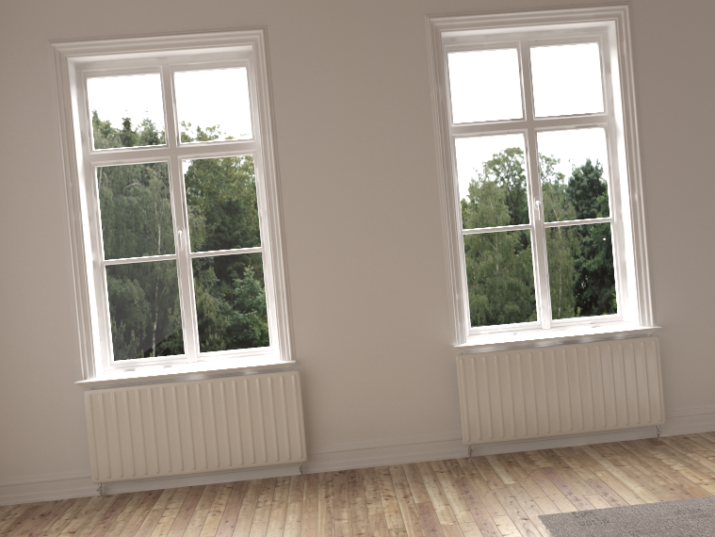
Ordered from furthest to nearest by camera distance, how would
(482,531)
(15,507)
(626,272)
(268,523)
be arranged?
(626,272) > (15,507) > (268,523) > (482,531)

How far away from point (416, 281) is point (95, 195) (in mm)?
1976

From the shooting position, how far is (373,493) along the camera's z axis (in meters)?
4.43

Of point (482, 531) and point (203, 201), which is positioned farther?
point (203, 201)

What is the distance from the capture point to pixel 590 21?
493cm

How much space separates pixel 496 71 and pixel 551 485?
8.11 feet

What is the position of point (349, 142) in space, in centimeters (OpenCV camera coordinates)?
(-5, -74, 487)

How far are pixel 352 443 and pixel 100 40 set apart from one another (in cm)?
274

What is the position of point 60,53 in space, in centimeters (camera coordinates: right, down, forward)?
(-170, -123, 481)

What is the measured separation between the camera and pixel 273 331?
507 centimetres

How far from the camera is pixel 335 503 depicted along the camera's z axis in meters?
4.31

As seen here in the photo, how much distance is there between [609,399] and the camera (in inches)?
193

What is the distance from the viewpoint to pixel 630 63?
4921 millimetres

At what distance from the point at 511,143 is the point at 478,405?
1608mm

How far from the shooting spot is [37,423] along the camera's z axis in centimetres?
486

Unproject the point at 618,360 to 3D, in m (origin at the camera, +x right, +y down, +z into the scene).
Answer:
(1.54, 0.54, 4.90)

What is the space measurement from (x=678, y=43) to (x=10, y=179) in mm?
3988

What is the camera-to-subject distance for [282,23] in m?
4.83

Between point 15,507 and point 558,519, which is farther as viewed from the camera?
point 15,507

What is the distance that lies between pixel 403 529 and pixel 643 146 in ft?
8.79

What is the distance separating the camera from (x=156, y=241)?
5.06 meters

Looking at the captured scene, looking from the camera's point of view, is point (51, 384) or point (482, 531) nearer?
point (482, 531)

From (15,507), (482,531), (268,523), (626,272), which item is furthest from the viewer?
(626,272)
